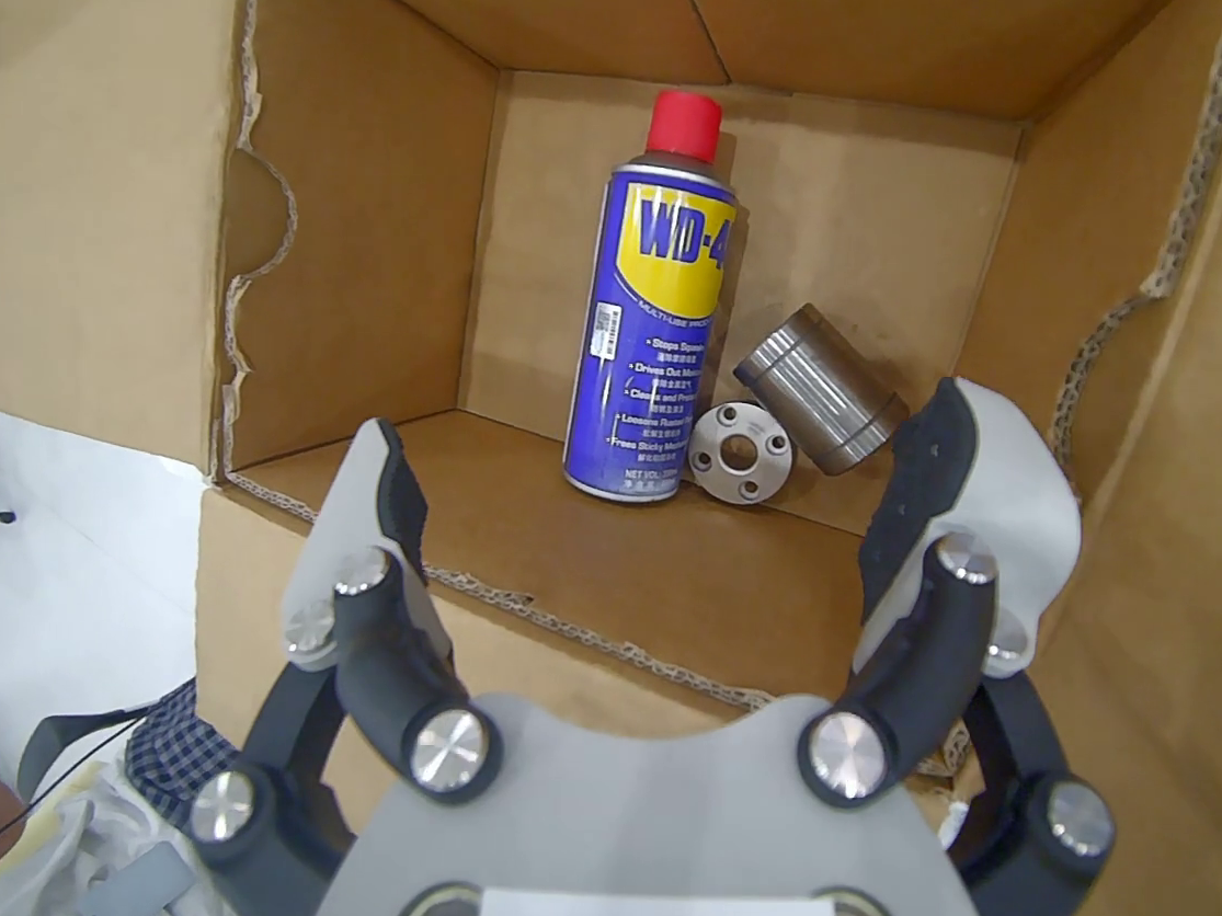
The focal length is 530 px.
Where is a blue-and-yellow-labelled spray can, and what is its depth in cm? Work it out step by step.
Location: (657, 316)
Opposite edges: (625, 504), (690, 93)
Size in pixels = √((690 − 625)² + (504 − 93)²) = 416 px
Real size ≈ 19.6 cm
Depth = focal length × real size / size in pixels = 530 × 19.6 / 416 = 25.0 cm
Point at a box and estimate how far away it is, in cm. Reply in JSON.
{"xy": [350, 195], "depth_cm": 24.0}
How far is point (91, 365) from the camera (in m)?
0.208
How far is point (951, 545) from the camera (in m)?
0.074
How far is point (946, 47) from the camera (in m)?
0.184
